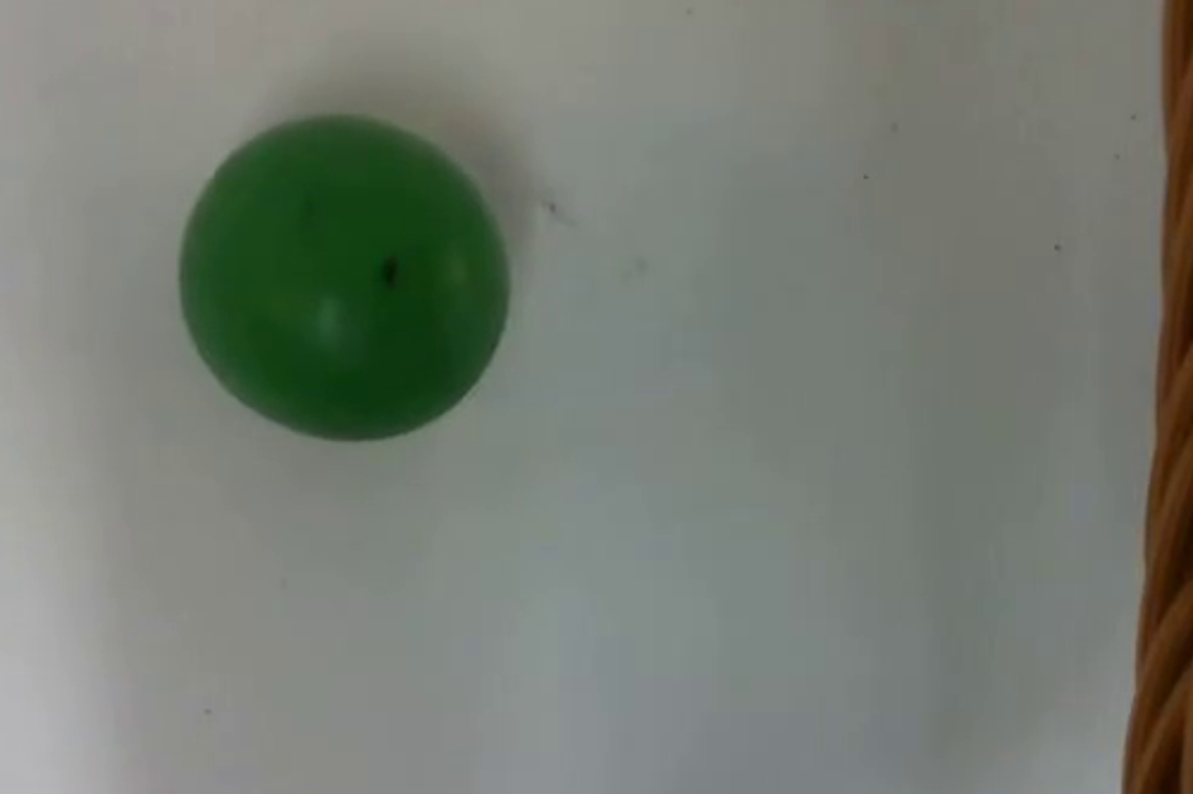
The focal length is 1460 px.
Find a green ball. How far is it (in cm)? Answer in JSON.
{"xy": [344, 280], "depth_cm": 19.1}
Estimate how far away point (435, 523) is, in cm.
23.9
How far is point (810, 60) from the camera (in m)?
0.260
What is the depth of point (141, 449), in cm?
21.5
